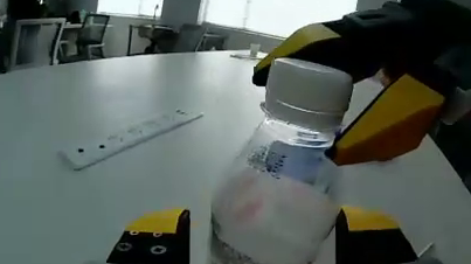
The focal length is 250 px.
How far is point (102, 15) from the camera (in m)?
2.336
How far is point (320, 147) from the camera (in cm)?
8.7
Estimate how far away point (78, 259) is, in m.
0.125
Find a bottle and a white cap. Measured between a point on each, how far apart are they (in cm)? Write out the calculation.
Bottle: pixel (275, 209), depth ~ 8.3 cm
White cap: pixel (309, 95), depth ~ 8.0 cm
Gap in the image plane ~ 4.2 cm
Depth gap = 8.3 - 8.0 = 0.3 cm
Distance = sqrt(gap in the image plane**2 + depth gap**2) = sqrt(4.2**2 + 0.3**2) = 4.2 cm
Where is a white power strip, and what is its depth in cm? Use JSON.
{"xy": [88, 153], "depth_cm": 26.4}
